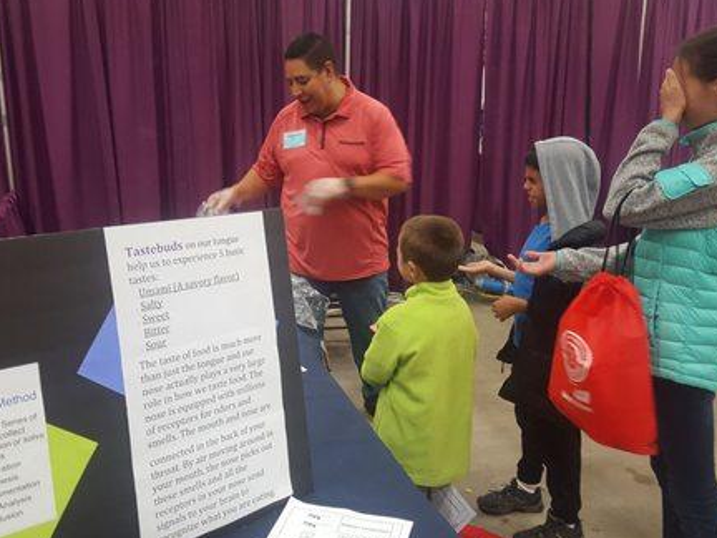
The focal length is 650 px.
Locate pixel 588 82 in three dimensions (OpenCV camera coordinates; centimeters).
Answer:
(157, -127, 444)

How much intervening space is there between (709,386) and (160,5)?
3163 mm

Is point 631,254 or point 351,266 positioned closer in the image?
point 631,254

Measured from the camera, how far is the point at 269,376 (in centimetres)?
81

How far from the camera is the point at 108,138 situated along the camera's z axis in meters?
3.41

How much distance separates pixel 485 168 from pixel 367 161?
2324mm

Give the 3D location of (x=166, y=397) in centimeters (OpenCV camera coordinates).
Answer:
(-21, 14, 72)

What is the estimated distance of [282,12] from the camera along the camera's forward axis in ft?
12.1

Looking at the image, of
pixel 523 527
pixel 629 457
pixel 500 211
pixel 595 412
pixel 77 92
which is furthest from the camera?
pixel 500 211

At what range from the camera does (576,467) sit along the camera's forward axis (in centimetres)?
186

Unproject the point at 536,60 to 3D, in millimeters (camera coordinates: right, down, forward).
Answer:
(1172, -1370, 4282)

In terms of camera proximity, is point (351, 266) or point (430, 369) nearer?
point (430, 369)

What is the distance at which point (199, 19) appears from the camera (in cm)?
349

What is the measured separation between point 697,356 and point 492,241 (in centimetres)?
317

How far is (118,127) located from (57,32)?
53 cm

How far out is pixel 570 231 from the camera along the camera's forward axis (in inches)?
66.9

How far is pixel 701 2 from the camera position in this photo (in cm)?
450

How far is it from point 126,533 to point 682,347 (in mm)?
1127

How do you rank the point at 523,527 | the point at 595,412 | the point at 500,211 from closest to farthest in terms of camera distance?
the point at 595,412 < the point at 523,527 < the point at 500,211

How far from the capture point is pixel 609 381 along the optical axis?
1321 millimetres

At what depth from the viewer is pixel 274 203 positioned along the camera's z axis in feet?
12.7

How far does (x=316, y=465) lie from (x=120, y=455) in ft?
1.09
